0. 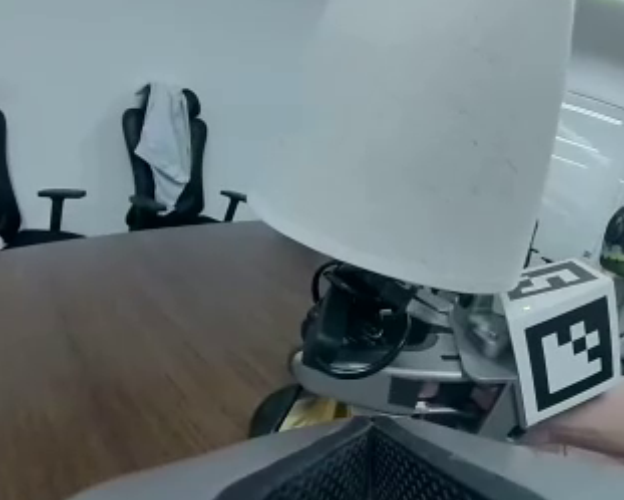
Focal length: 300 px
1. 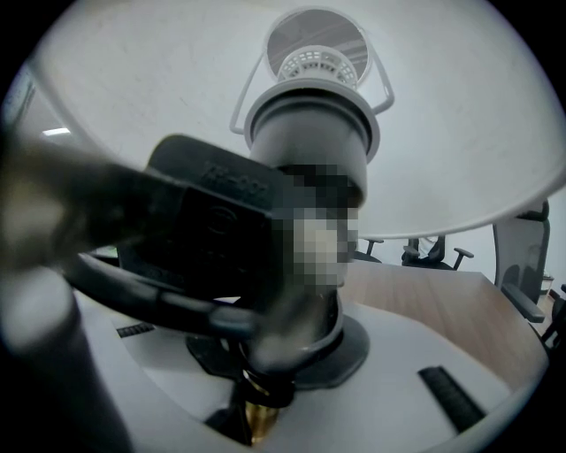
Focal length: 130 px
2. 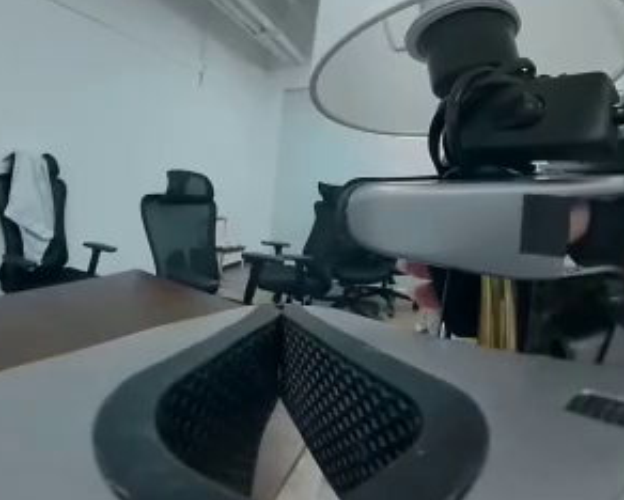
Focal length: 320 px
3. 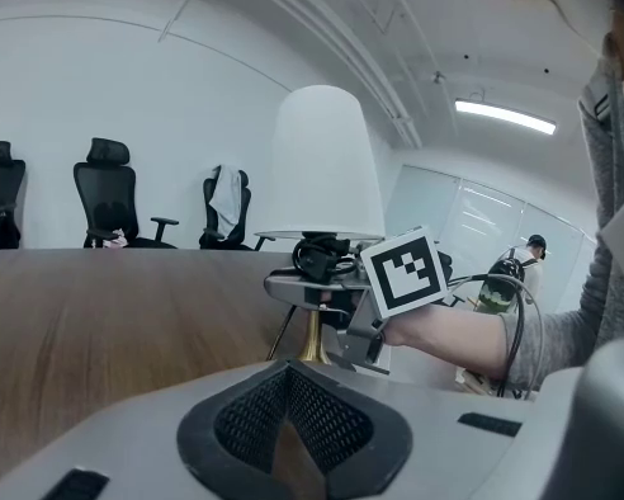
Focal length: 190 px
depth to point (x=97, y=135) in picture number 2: 184.3cm.
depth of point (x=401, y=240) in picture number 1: 114.2cm.
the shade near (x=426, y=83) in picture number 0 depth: 9.7cm.
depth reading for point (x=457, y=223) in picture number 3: 277.8cm.
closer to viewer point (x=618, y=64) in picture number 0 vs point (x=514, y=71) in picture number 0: Point (x=514, y=71) in picture number 0.
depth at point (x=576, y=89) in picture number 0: 224.5cm.
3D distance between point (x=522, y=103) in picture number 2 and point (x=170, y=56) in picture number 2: 295.1cm.
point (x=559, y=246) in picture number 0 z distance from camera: 250.0cm.
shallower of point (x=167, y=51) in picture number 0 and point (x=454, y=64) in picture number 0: Point (x=454, y=64) in picture number 0.
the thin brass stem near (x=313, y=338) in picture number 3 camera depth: 22.5cm.
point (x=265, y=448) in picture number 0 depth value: 8.1cm.
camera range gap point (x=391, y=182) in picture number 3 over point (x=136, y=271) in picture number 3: 315.2cm.
